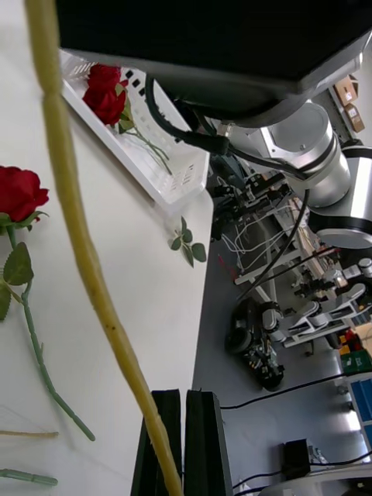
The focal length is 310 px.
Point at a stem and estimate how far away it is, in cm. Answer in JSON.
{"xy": [38, 350], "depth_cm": 32.1}
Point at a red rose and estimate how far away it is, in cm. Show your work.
Pixel: (18, 195)
Edges: (24, 170), (24, 218)
Size in the image = 218 − 170 = 48 px
Physical size ≈ 5.3 cm
Distance from the camera = focal length × physical size ÷ size in the image = 310 × 5.3 ÷ 48 = 34.2 cm
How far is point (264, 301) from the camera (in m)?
2.991
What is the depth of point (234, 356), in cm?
226.9
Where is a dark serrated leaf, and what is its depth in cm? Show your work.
Pixel: (18, 267)
Edges: (13, 250), (20, 284)
Size in the image = √((20 − 13)² + (284 − 250)²) = 35 px
Physical size ≈ 3.7 cm
Distance from the camera = focal length × physical size ÷ size in the image = 310 × 3.7 ÷ 35 = 32.8 cm
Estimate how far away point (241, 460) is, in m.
1.765
